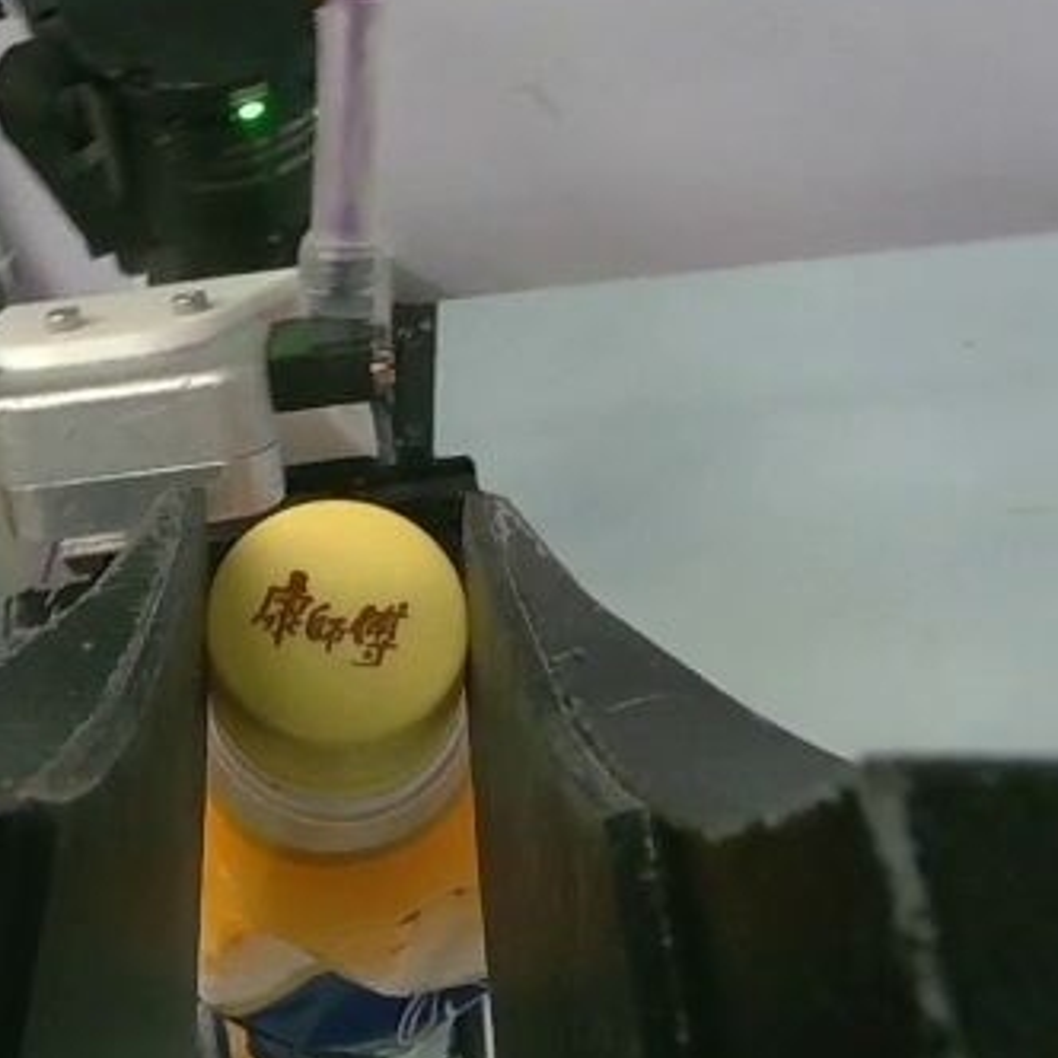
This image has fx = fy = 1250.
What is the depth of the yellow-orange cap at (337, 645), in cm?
12.9
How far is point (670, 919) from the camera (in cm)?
5.2
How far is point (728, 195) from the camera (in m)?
0.88
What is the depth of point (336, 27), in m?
0.18
